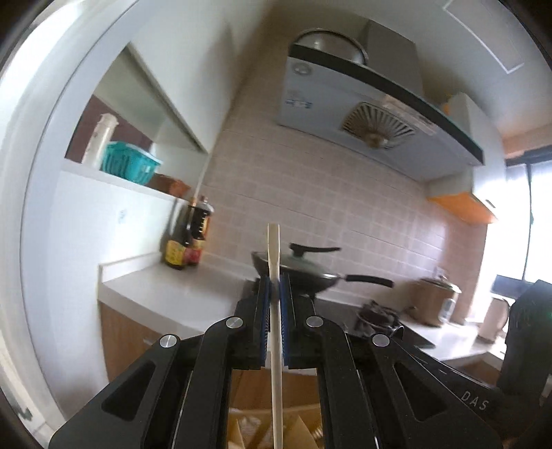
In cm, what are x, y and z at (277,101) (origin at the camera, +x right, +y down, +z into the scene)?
(0.7, -69.4, 100.2)

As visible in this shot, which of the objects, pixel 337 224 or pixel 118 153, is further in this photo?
pixel 337 224

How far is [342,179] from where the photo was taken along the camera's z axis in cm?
102.4

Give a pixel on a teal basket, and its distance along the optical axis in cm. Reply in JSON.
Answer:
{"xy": [129, 165], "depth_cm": 54.1}

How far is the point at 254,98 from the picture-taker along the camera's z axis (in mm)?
994

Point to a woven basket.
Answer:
[304,428]

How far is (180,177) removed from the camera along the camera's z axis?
0.948 m

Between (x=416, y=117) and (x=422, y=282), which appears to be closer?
(x=416, y=117)

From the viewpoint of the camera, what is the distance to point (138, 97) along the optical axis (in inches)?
17.69

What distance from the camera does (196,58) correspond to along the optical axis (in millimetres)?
465

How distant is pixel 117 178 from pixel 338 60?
70.8cm

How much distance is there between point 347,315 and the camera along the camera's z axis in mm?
775

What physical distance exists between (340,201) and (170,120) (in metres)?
0.843

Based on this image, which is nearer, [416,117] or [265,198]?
[416,117]

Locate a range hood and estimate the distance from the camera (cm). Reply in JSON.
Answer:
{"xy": [379, 110], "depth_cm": 67.8}

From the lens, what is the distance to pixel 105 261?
404 millimetres

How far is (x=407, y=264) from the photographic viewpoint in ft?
3.470

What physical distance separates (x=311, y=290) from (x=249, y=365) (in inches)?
23.83

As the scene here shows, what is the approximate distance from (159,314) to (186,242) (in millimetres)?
384

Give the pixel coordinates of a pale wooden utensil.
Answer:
(275, 327)

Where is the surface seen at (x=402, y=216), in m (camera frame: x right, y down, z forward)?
(0.717, -0.074, 1.052)
